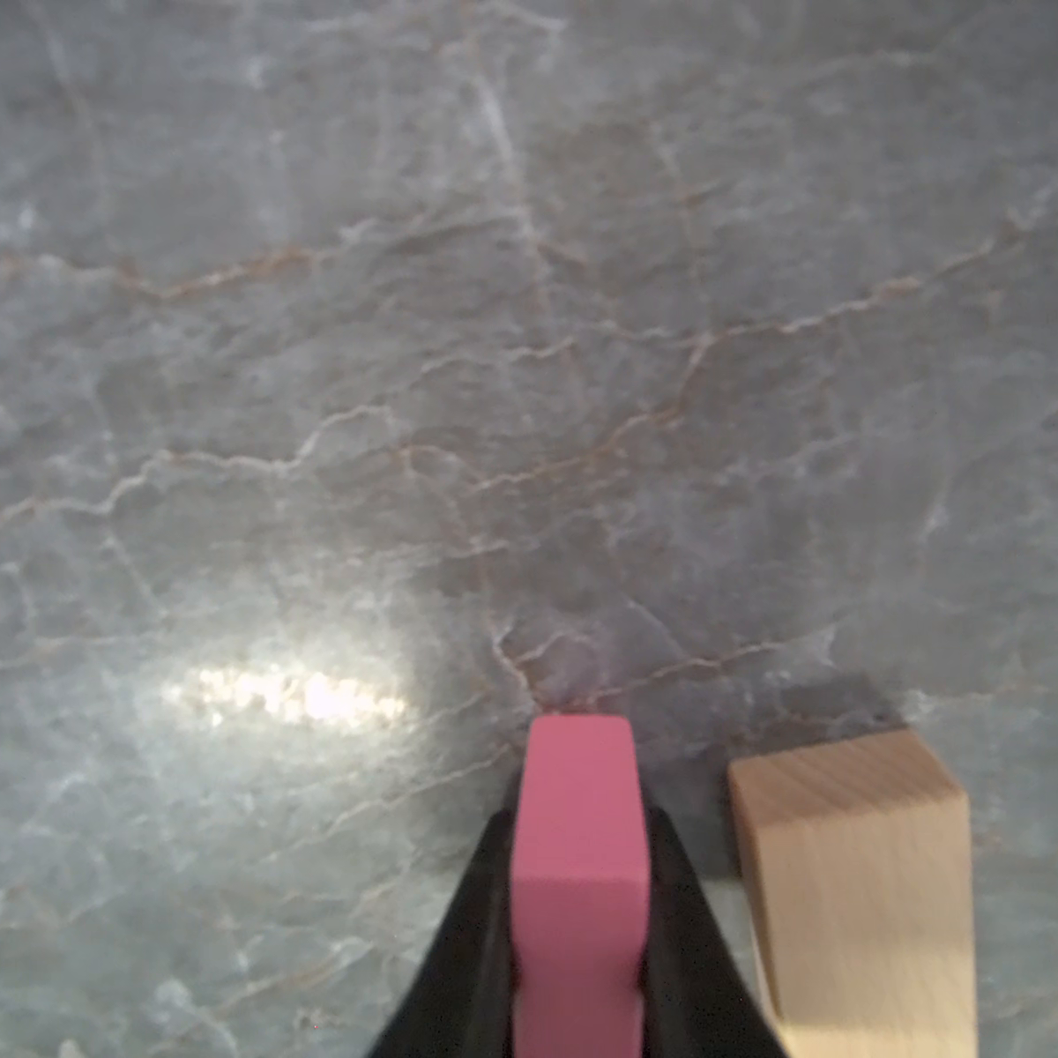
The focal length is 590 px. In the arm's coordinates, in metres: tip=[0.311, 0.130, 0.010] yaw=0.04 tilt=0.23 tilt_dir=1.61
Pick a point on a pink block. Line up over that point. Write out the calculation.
Pink block: pixel (579, 831)
Where the gripper would land: (570, 855)
Error right in the picture ≈ 0.002 m
Error up in the picture ≈ 0.018 m
Picture right, in the arm's axes = (cos(yaw), sin(yaw)) = (cos(0.04), sin(0.04)) = (0.999, 0.040)
Picture up, in the arm's axes = (-sin(yaw), cos(yaw)) = (-0.040, 0.999)
Move = error right × picture right + error up × picture up = 0.002 × (0.999, 0.040) + 0.018 × (-0.040, 0.999) = (0.001, 0.018) m
Target = tip + move = (0.311, 0.130) + (0.001, 0.018) = (0.312, 0.148) m
Length of the move = √(0.001² + 0.018²) = 0.018 m
Lined up before moving (within 0.02 m)? 0.018 < 0.02, so yes
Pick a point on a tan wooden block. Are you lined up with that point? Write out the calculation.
Tan wooden block: pixel (850, 813)
Where the gripper would land: (570, 855)
Error right in the picture ≈ 0.039 m
Error up in the picture ≈ 0.015 m
Picture right, in the arm's axes = (cos(yaw), sin(yaw)) = (cos(0.04), sin(0.04)) = (0.999, 0.040)
Picture up, in the arm's axes = (-sin(yaw), cos(yaw)) = (-0.040, 0.999)
Move = error right × picture right + error up × picture up = 0.039 × (0.999, 0.040) + 0.015 × (-0.040, 0.999) = (0.038, 0.017) m
Target = tip + move = (0.311, 0.130) + (0.038, 0.017) = (0.349, 0.147) m
Length of the move = √(0.038² + 0.017²) = 0.042 m
Lined up (within 0.02 m)? 0.042 ≥ 0.02, so no
